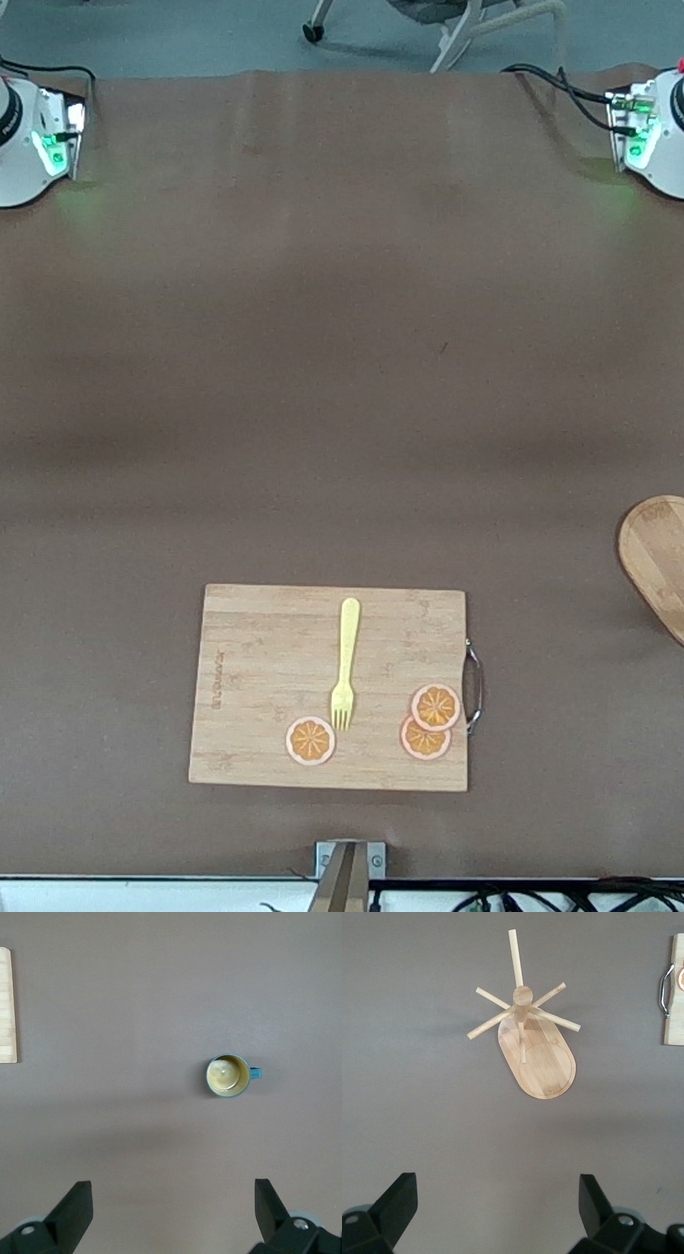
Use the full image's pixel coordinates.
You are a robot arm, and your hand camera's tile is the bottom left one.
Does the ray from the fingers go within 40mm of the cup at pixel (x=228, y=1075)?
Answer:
No
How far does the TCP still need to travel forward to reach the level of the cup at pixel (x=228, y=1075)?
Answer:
Around 43.7cm
